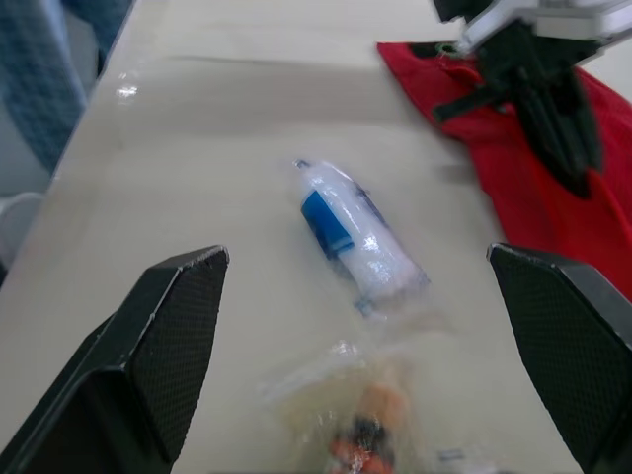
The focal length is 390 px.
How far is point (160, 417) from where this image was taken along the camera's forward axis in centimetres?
6.3

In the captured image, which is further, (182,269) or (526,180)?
(526,180)

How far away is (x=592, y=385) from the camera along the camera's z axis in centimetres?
6.3

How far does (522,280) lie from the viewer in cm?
8.5

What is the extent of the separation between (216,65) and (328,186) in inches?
6.46

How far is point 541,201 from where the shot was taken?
0.788ft

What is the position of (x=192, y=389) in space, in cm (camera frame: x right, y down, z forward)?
(-2.5, 3.0, 7.6)

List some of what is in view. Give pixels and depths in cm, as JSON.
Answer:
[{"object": "white-and-blue roll", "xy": [357, 241], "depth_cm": 20.3}]

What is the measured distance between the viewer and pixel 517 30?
213 millimetres

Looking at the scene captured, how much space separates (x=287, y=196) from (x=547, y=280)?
17.5 cm

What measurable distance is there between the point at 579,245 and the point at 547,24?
0.396 ft

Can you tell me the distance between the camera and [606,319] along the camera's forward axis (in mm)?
61

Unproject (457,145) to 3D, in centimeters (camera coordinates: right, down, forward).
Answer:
(10.2, -6.7, 27.8)

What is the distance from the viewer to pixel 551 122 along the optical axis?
0.227 m

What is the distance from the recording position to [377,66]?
1.069ft

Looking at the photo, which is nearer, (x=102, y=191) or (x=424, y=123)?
(x=102, y=191)

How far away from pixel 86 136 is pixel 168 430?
9.38 inches

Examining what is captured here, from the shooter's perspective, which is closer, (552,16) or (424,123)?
(552,16)
